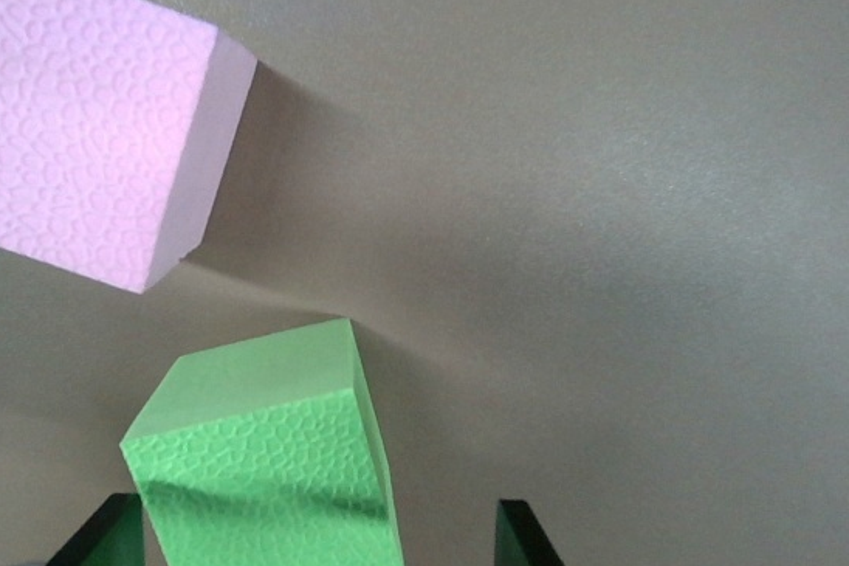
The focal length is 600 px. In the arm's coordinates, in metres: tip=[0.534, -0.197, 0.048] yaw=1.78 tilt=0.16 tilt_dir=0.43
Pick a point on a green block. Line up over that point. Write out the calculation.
Green block: at (254, 450)
Where the gripper would land: (320, 528)
Offset right in the image ≈ -0.014 m
Offset up in the image ≈ 0.029 m
Image right, in the arm's axes = (cos(yaw), sin(yaw)) = (cos(1.78), sin(1.78)) = (-0.208, 0.978)
Image up, in the arm's axes = (-sin(yaw), cos(yaw)) = (-0.978, -0.208)
Move = offset right × image right + offset up × image up = -0.014 × (-0.208, 0.978) + 0.029 × (-0.978, -0.208) = (-0.025, -0.020) m
Target = tip + move = (0.534, -0.197) + (-0.025, -0.020) = (0.509, -0.217) m
Length of the move = √((-0.025)² + (-0.020)²) = 0.032 m
Lined up to begin with (within 0.02 m)? 0.032 ≥ 0.02, so no
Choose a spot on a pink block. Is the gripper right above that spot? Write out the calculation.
Pink block: at (65, 117)
Where the gripper would land: (320, 528)
Offset right in the image ≈ -0.049 m
Offset up in the image ≈ 0.108 m
Image right, in the arm's axes = (cos(yaw), sin(yaw)) = (cos(1.78), sin(1.78)) = (-0.208, 0.978)
Image up, in the arm's axes = (-sin(yaw), cos(yaw)) = (-0.978, -0.208)
Move = offset right × image right + offset up × image up = -0.049 × (-0.208, 0.978) + 0.108 × (-0.978, -0.208) = (-0.095, -0.070) m
Target = tip + move = (0.534, -0.197) + (-0.095, -0.070) = (0.439, -0.267) m
Length of the move = √((-0.095)² + (-0.070)²) = 0.118 m
Lined up (within 0.02 m)? 0.118 ≥ 0.02, so no
